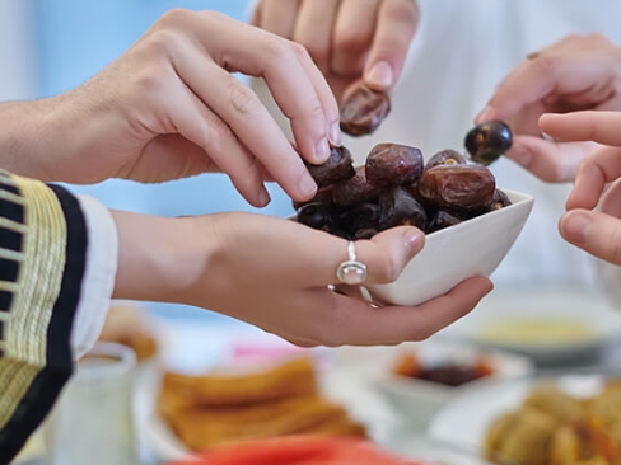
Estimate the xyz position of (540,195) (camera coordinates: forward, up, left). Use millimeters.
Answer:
(1190, 46, -281)

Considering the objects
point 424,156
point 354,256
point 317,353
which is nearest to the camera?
point 354,256

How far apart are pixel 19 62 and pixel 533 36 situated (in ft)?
7.51

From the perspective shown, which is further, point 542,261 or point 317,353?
point 542,261

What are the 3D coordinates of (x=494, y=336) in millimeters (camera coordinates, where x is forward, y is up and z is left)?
(1470, -156, -278)

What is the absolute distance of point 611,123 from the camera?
2.06 ft

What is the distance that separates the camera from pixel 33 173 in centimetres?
77

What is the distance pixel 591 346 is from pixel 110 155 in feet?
2.87

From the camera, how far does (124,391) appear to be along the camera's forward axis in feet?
3.18

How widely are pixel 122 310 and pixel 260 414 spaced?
433mm

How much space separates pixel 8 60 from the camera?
3.48 m

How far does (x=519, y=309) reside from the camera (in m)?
1.58

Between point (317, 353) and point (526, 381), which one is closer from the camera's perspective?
point (526, 381)

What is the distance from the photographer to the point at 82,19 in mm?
3944

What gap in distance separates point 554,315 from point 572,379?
304 mm

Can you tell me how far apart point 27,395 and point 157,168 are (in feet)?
1.02

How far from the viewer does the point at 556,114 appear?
2.27 ft

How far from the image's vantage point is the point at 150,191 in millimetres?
3947

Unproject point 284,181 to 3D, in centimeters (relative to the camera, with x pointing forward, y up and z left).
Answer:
(63, 3, 2)

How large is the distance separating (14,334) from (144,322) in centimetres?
99

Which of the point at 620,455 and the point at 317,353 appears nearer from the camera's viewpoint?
the point at 620,455

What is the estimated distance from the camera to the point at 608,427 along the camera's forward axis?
1040mm

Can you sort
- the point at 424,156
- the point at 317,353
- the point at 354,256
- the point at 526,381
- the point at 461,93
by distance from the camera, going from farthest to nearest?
the point at 461,93 > the point at 317,353 > the point at 526,381 > the point at 424,156 > the point at 354,256
